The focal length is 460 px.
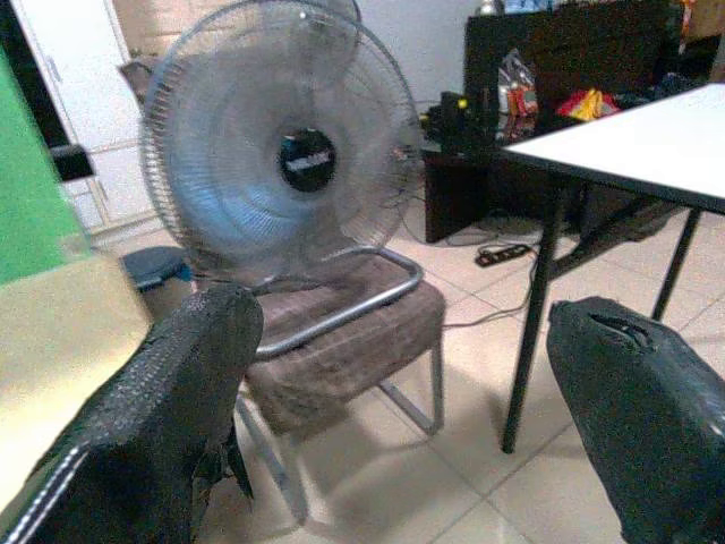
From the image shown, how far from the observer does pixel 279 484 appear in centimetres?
98.8

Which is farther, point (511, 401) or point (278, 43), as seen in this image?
point (511, 401)

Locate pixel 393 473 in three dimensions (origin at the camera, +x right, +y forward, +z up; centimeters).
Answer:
(6.1, 101.0, -44.2)

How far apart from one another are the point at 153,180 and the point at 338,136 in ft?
0.927

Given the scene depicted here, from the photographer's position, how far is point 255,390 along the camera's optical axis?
765 millimetres

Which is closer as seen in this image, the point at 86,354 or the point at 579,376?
the point at 579,376

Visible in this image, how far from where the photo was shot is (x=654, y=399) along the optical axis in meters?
0.066

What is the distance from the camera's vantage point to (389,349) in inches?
33.81

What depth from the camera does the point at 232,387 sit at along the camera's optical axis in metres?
0.086

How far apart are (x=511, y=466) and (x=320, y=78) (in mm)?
866

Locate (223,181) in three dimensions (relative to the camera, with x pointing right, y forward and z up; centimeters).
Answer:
(-21.3, 69.1, 13.4)

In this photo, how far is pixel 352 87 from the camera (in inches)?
28.58

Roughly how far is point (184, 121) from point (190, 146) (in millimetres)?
35

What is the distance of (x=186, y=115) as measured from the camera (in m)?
0.645

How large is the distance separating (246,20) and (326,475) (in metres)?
0.890

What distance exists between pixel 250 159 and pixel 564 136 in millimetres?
513

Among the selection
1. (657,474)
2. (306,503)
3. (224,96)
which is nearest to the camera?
(657,474)

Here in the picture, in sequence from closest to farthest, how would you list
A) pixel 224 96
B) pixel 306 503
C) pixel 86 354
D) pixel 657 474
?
pixel 657 474 < pixel 86 354 < pixel 224 96 < pixel 306 503

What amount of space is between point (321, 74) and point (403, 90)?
0.139 metres

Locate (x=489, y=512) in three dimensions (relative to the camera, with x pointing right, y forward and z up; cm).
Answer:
(24.7, 91.4, -48.0)

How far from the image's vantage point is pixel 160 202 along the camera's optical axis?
0.682 meters

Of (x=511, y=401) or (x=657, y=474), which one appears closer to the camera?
(x=657, y=474)

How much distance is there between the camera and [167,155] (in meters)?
0.654
